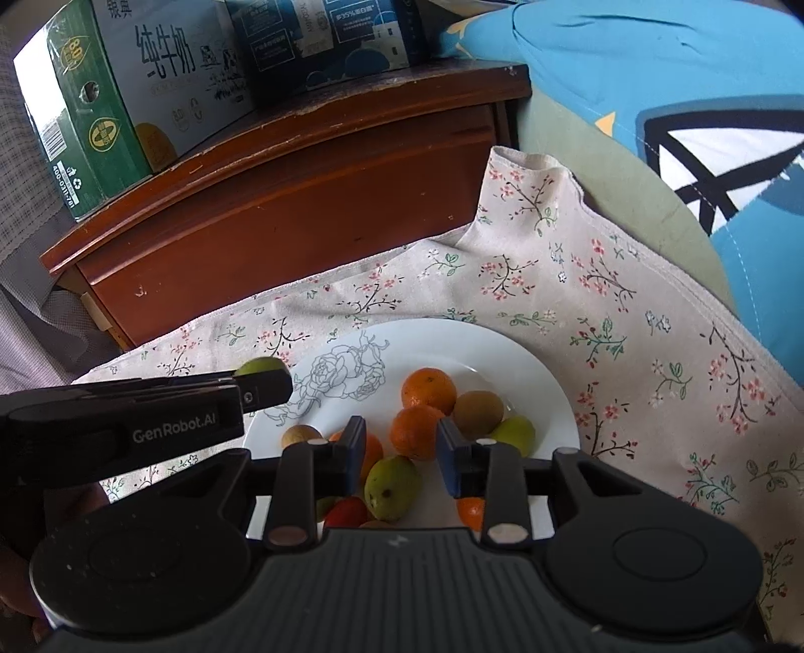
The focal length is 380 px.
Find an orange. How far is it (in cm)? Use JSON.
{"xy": [428, 386], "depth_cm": 21.1}
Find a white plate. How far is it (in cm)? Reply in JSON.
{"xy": [358, 375], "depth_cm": 26.0}
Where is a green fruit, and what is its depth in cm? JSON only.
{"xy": [395, 479], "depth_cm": 17.6}
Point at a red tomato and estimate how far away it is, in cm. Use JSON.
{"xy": [350, 513], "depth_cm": 17.4}
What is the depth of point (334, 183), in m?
0.288
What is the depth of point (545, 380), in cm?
21.3
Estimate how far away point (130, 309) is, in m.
0.323
